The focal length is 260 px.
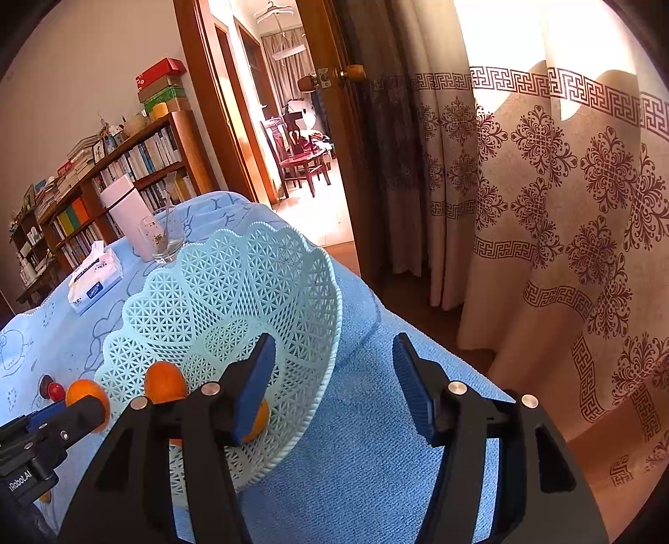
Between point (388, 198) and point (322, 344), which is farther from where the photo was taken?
point (388, 198)

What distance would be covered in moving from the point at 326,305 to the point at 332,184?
9.360 feet

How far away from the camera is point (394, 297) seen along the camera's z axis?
112.4 centimetres

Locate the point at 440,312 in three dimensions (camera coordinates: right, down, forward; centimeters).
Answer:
(45.2, 15.7, 99.0)

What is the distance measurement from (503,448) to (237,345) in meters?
0.18

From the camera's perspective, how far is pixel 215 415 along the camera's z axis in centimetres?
6.6

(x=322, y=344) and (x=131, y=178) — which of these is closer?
(x=322, y=344)

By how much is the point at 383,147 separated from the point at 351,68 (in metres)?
0.40

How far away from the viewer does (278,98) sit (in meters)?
3.91

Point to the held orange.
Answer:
(85, 391)

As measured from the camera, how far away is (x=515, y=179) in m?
0.41

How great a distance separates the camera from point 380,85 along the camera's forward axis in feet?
2.38

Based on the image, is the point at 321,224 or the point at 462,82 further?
the point at 321,224

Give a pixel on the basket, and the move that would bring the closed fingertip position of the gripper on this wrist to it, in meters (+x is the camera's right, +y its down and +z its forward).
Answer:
[259,285], offset (-0.060, -0.028, 0.079)

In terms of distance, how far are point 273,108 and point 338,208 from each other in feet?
8.97

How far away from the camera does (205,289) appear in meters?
0.22

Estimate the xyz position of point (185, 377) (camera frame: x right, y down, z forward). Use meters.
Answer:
(-0.120, 0.085, 0.175)

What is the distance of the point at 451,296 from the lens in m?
0.91

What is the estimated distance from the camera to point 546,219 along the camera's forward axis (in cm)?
31.4
